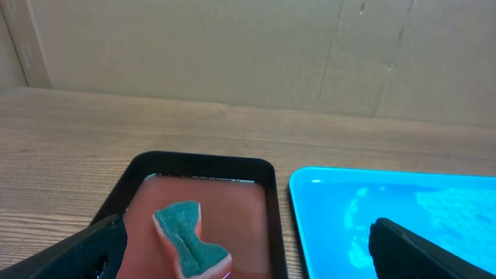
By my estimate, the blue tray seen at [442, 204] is 36 cm from the camera.
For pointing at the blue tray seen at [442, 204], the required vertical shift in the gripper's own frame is down.
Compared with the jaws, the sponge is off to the left.
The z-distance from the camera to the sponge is 23 cm.
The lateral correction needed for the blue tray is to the right.
